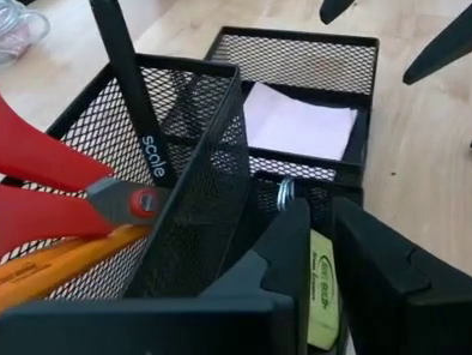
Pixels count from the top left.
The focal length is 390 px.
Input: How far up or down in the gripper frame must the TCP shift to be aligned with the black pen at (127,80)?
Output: up by 2.8 centimeters
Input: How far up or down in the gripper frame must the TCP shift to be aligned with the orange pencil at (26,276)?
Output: down by 0.4 centimeters
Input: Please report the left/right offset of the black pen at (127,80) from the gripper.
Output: left by 6.7 centimeters
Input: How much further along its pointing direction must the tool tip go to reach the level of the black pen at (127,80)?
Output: about 4.7 centimeters
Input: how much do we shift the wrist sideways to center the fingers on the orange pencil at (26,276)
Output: left by 6.9 centimeters
